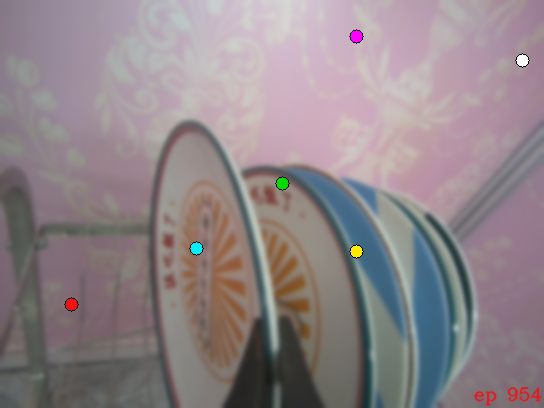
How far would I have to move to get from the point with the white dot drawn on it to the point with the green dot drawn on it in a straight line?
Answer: 0.465 m
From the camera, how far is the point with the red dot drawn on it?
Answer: 0.364 m
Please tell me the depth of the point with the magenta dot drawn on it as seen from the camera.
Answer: 0.267 m
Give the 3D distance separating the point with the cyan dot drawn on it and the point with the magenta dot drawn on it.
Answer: 0.283 m
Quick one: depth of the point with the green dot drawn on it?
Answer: 0.150 m
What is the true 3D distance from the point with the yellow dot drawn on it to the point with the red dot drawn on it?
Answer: 0.453 m
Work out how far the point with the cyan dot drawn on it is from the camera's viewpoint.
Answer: 0.176 m
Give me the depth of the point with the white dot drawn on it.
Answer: 0.346 m
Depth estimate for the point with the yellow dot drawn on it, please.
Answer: 0.128 m
